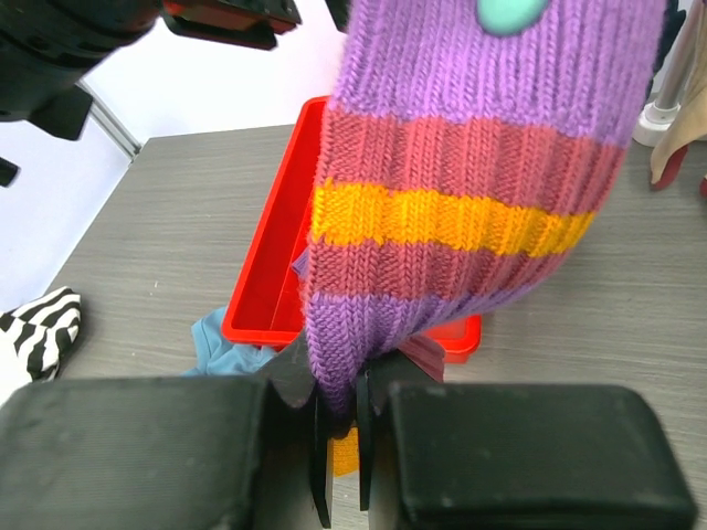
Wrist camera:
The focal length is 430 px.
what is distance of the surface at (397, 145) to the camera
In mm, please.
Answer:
Around 83 mm.
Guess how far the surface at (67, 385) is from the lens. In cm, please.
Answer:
Around 3.5 cm.
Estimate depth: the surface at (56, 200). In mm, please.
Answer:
Around 848 mm.
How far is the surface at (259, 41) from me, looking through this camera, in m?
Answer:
Around 0.141 m.
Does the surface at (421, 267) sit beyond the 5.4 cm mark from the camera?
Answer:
Yes.
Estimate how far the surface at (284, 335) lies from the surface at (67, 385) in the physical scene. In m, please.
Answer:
Around 0.448 m.
